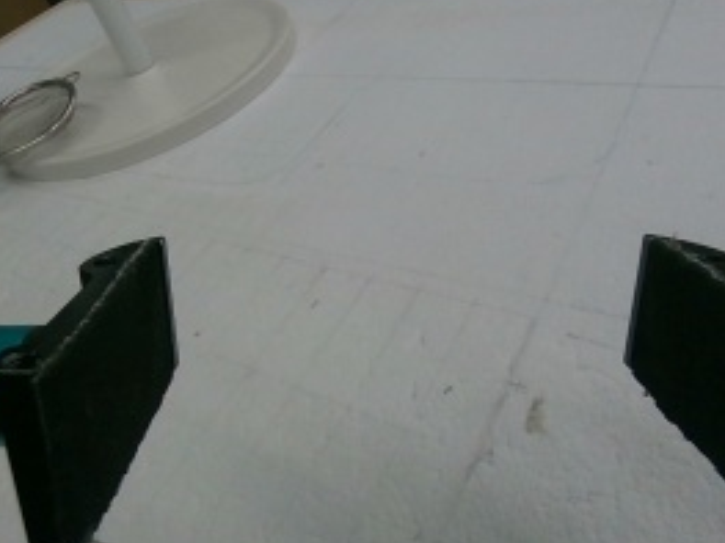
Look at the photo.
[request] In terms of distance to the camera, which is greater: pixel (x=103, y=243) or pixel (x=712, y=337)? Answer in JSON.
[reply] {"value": "pixel (x=103, y=243)"}
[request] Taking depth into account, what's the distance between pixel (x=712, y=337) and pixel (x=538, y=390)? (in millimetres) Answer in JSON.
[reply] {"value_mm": 84}
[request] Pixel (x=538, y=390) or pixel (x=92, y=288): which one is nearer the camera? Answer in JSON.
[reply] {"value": "pixel (x=92, y=288)"}
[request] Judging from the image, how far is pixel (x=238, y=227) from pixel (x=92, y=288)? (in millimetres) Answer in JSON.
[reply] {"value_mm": 169}
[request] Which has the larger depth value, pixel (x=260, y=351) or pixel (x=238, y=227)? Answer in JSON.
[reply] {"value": "pixel (x=238, y=227)"}
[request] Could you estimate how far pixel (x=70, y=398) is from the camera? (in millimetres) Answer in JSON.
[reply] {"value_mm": 71}
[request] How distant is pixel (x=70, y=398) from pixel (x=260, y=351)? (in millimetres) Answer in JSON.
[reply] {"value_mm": 129}
